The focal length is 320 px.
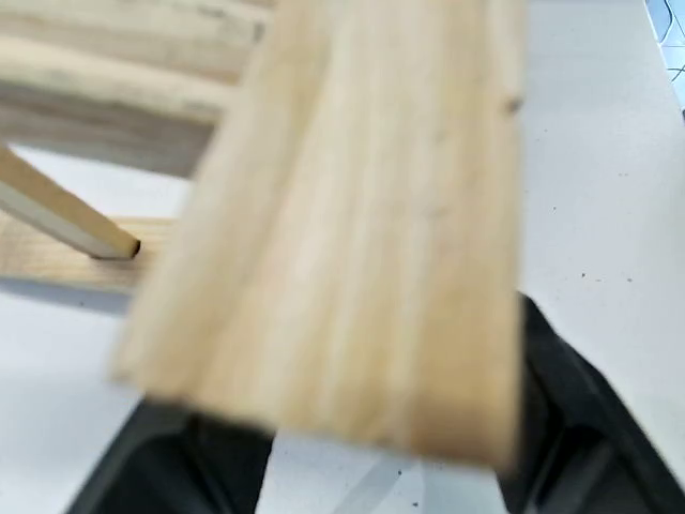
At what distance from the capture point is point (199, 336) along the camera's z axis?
0.184ft

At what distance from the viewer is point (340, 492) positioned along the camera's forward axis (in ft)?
0.348

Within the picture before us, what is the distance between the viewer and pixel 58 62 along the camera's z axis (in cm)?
5.9

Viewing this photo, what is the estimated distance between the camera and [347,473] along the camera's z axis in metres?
0.108

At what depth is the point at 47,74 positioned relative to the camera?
59 mm

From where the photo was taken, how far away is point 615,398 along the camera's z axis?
0.194 ft

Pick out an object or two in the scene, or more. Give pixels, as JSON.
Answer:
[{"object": "board", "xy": [354, 213]}]
